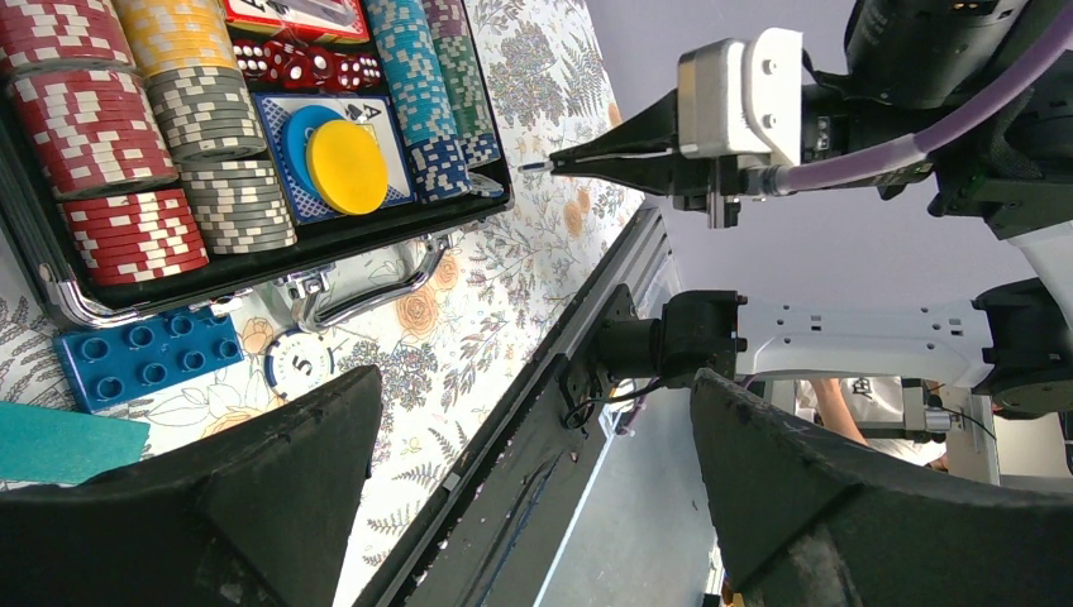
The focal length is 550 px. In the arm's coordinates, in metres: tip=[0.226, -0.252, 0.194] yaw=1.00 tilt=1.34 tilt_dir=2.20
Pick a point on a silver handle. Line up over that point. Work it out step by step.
Silver handle: at (314, 319)
Going straight down, the gripper lands at: (194, 407)
Error right in the image ≈ 0.050 m
Error up in the image ≈ 0.051 m
Image right, in the arm's axes = (cos(yaw), sin(yaw)) = (cos(1.00), sin(1.00)) = (0.540, 0.841)
Image up, in the arm's axes = (-sin(yaw), cos(yaw)) = (-0.841, 0.540)
Move = error right × image right + error up × image up = 0.050 × (0.540, 0.841) + 0.051 × (-0.841, 0.540) = (-0.016, 0.070) m
Goal = tip + move = (0.226, -0.252) + (-0.016, 0.070) = (0.210, -0.182) m
Length of the move = √((-0.016)² + 0.070²) = 0.072 m
Lined up already (within 0.02 m)? 0.072 ≥ 0.02, so no
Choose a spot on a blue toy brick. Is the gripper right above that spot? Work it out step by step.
Blue toy brick: at (124, 361)
Going straight down, the gripper lands at: (194, 407)
Error right in the image ≈ -0.034 m
Error up in the image ≈ 0.015 m
Image right, in the arm's axes = (cos(yaw), sin(yaw)) = (cos(1.00), sin(1.00)) = (0.540, 0.841)
Image up, in the arm's axes = (-sin(yaw), cos(yaw)) = (-0.841, 0.540)
Move = error right × image right + error up × image up = -0.034 × (0.540, 0.841) + 0.015 × (-0.841, 0.540) = (-0.031, -0.020) m
Goal = tip + move = (0.226, -0.252) + (-0.031, -0.020) = (0.195, -0.272) m
Length of the move = √((-0.031)² + (-0.020)²) = 0.037 m
Lined up (within 0.02 m)? 0.037 ≥ 0.02, so no
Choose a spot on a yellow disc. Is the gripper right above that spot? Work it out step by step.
Yellow disc: at (344, 158)
Going straight down, the gripper lands at: (194, 407)
Error right in the image ≈ 0.033 m
Error up in the image ≈ 0.130 m
Image right, in the arm's axes = (cos(yaw), sin(yaw)) = (cos(1.00), sin(1.00)) = (0.540, 0.841)
Image up, in the arm's axes = (-sin(yaw), cos(yaw)) = (-0.841, 0.540)
Move = error right × image right + error up × image up = 0.033 × (0.540, 0.841) + 0.130 × (-0.841, 0.540) = (-0.092, 0.098) m
Goal = tip + move = (0.226, -0.252) + (-0.092, 0.098) = (0.134, -0.154) m
Length of the move = √((-0.092)² + 0.098²) = 0.134 m
Lined up (within 0.02 m)? 0.134 ≥ 0.02, so no
